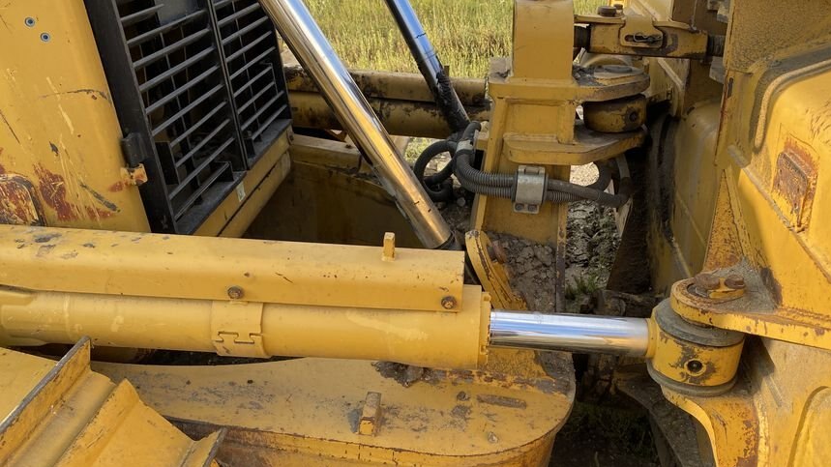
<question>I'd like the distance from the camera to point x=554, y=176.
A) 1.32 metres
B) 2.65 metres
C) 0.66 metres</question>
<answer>B</answer>
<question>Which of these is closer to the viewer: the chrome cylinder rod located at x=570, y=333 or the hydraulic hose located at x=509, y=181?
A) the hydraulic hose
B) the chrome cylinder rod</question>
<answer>B</answer>
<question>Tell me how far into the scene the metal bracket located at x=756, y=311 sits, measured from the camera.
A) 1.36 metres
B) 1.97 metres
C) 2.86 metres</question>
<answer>B</answer>
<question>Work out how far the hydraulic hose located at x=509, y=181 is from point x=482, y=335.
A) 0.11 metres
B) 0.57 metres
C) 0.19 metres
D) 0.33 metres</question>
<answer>B</answer>
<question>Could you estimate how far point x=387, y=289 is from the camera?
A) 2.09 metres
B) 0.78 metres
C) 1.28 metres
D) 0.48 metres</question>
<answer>A</answer>
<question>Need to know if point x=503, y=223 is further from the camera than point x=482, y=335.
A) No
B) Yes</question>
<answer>B</answer>
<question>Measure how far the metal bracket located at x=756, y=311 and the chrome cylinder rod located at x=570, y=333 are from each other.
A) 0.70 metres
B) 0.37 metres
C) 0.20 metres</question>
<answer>B</answer>
